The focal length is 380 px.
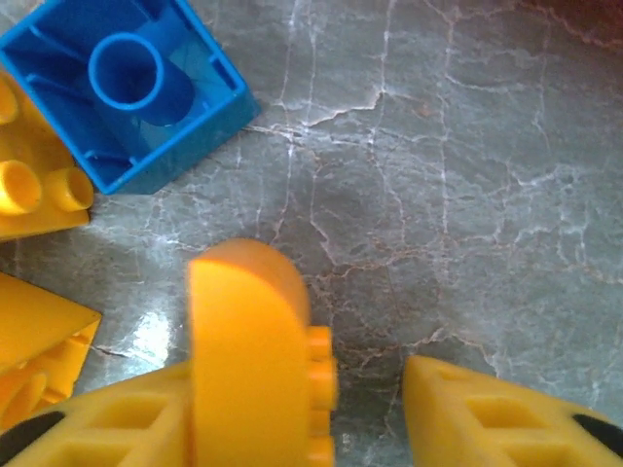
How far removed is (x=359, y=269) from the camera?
9.2 centimetres

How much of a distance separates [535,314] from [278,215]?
2.64 inches

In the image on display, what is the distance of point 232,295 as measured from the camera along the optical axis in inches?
2.38

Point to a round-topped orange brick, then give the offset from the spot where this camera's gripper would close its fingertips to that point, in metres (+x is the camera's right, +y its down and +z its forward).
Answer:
(249,350), offset (-0.011, -0.016, -0.033)

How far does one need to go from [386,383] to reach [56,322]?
7.7 cm

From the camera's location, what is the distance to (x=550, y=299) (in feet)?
0.302

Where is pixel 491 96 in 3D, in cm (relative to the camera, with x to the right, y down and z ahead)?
(4.1, -3.1, 8.8)

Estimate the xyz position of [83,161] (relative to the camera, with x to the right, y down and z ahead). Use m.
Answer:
(-0.040, -0.012, 0.065)

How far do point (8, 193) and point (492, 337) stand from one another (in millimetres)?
105

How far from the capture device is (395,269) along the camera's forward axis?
3.60 inches

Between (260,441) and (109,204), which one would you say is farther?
(109,204)

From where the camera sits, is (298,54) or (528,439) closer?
(528,439)

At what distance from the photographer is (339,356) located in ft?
0.307

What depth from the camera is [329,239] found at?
9.1cm

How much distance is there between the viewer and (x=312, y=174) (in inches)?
3.52

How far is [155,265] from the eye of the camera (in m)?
0.092
